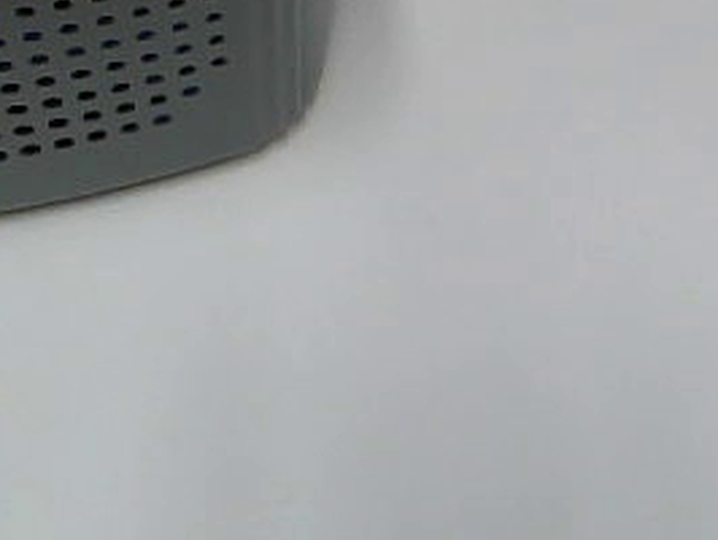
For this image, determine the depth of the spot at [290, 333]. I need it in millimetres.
Approx. 406 millimetres

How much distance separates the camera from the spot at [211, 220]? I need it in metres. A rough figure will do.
Approx. 0.43 metres

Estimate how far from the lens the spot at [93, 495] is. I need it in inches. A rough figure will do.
Approx. 15 inches

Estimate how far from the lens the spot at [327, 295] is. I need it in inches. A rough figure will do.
Approx. 16 inches

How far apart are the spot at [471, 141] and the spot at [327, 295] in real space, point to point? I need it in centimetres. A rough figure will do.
Approx. 7 centimetres

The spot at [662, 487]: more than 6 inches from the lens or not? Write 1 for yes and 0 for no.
1

